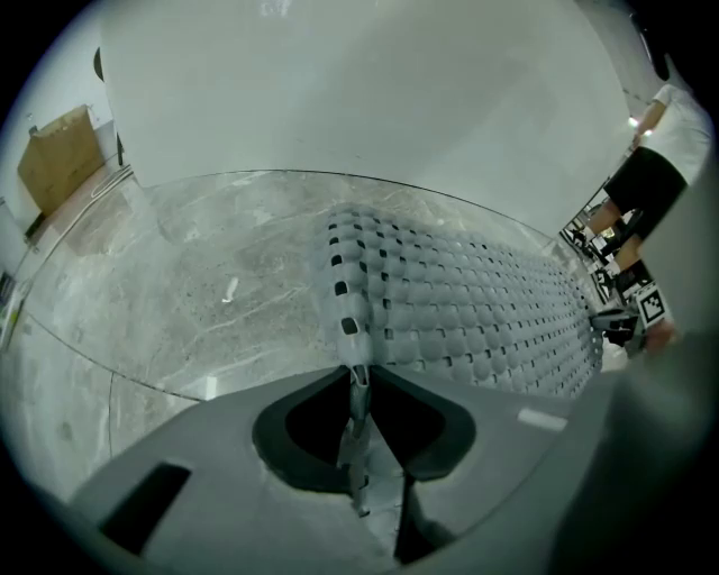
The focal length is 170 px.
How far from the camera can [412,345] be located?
0.139 metres

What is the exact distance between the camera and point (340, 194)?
0.805 ft

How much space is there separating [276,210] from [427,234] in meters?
0.207

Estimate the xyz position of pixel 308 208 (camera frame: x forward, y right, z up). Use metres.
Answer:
(0.214, -0.070, 0.103)

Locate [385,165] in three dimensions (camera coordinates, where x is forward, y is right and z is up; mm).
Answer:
(278, 49, 222)

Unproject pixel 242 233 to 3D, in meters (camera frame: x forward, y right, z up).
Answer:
(0.172, -0.139, 0.060)

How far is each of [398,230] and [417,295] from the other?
9.3 cm

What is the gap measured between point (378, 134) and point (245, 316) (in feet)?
1.060

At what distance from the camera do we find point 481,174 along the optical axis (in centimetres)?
28.7

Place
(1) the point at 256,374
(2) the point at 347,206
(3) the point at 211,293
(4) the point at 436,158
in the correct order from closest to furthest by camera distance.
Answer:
1. (1) the point at 256,374
2. (3) the point at 211,293
3. (2) the point at 347,206
4. (4) the point at 436,158

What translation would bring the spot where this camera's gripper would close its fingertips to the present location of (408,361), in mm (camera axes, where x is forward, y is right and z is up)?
(22, 33, -11)

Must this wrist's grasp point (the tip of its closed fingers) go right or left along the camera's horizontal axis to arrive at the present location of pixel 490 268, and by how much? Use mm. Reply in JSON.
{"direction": "right", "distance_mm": 185}

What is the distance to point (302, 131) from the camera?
212mm

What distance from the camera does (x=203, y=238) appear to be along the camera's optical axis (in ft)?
0.517

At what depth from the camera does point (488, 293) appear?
18.6 cm

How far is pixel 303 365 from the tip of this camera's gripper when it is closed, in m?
0.054

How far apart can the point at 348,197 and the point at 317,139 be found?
0.392 feet

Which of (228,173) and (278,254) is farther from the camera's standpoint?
(228,173)

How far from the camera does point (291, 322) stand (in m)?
0.135

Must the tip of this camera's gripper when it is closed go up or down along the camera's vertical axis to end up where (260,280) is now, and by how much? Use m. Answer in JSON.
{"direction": "up", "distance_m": 0.057}

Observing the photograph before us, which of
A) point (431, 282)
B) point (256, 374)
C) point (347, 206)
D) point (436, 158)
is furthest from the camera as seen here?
point (436, 158)

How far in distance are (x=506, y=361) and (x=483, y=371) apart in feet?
0.122

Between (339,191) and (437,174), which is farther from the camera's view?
(437,174)

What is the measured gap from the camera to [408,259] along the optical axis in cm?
18.4

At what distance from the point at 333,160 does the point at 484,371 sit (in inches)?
14.79

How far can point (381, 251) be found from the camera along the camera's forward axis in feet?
0.580
